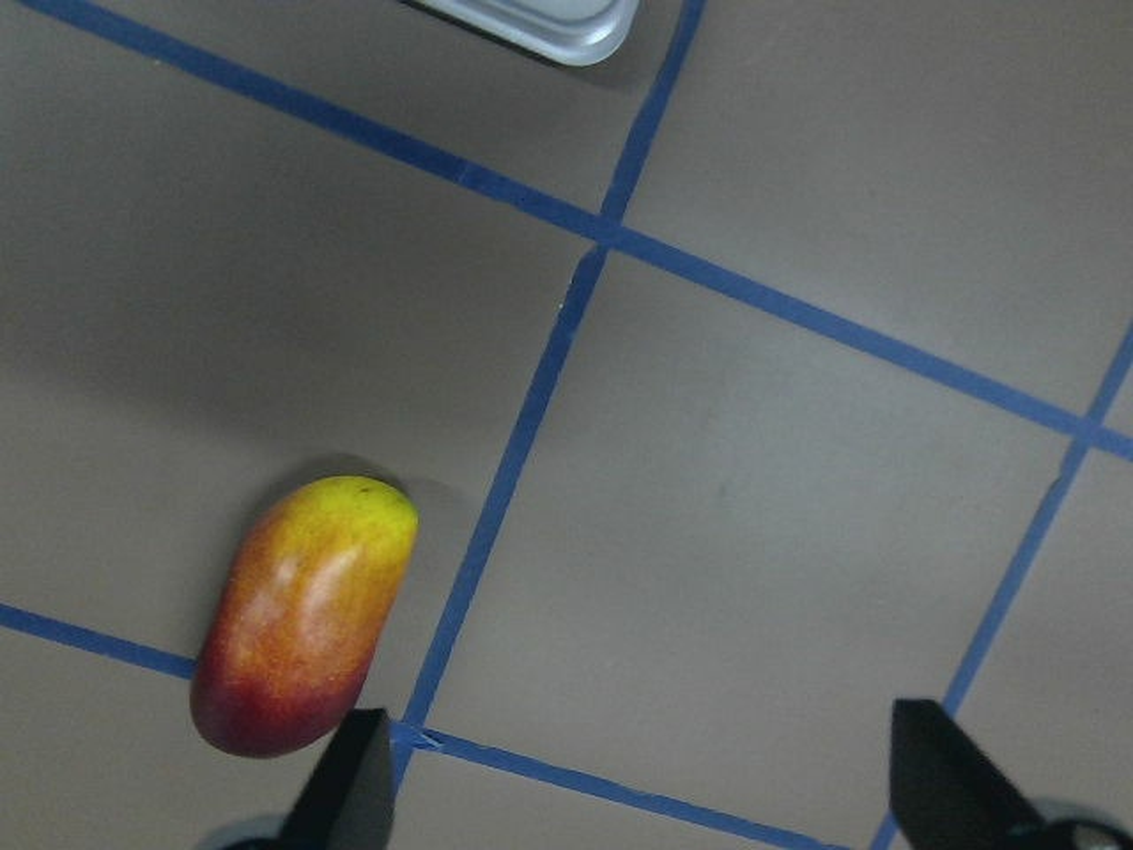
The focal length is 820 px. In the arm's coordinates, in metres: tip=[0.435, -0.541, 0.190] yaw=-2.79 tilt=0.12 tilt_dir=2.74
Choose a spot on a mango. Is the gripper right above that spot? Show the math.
Mango: at (307, 615)
Spot straight below the gripper: (564, 477)
Offset right in the picture ≈ -0.097 m
Offset up in the picture ≈ -0.034 m
Picture right, in the arm's axes = (cos(yaw), sin(yaw)) = (cos(-2.79), sin(-2.79)) = (-0.939, -0.344)
Picture up, in the arm's axes = (-sin(yaw), cos(yaw)) = (0.344, -0.939)
Move = offset right × picture right + offset up × picture up = -0.097 × (-0.939, -0.344) + (-0.034) × (0.344, -0.939) = (0.079, 0.065) m
Goal = tip + move = (0.435, -0.541) + (0.079, 0.065) = (0.514, -0.476) m
Distance to move = √(0.079² + 0.065²) = 0.102 m
Lined up (within 0.02 m)? 0.102 ≥ 0.02, so no
